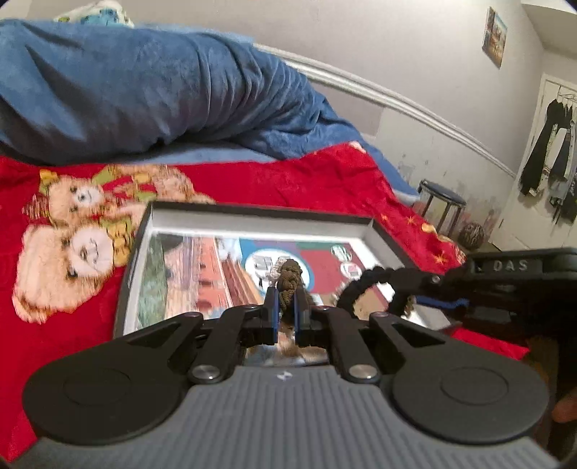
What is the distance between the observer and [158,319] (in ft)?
0.659

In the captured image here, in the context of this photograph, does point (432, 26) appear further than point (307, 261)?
Yes

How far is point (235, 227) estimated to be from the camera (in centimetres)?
33.2

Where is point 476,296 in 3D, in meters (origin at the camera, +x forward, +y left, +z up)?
(0.131, -0.118, -0.041)

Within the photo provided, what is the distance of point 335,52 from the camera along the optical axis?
101.7 centimetres

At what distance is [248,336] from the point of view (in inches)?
3.65

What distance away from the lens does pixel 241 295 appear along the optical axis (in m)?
0.252

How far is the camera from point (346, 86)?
1.106m

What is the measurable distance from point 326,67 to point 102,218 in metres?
1.120

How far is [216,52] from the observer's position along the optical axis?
47.9 centimetres

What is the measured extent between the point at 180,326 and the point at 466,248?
2442 millimetres

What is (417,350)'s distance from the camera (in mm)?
64

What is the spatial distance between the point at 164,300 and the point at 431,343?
21.7 centimetres

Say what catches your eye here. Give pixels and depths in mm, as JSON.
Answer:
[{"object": "black scrunchie", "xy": [356, 284], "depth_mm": 207}, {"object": "stool", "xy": [443, 192], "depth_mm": 1286}, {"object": "colourful book", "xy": [202, 277], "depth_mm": 256}, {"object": "red teddy-bear blanket", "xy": [83, 231], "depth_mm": 259}, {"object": "shallow black box", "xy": [382, 235], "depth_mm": 380}, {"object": "rolled blue blanket", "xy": [144, 90], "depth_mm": 400}]

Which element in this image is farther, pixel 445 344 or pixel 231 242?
pixel 231 242

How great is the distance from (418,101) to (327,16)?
71.0cm

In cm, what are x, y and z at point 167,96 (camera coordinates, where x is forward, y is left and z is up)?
(44.2, 23.0, 26.0)

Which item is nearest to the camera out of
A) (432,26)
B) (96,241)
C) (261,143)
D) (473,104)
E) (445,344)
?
(445,344)
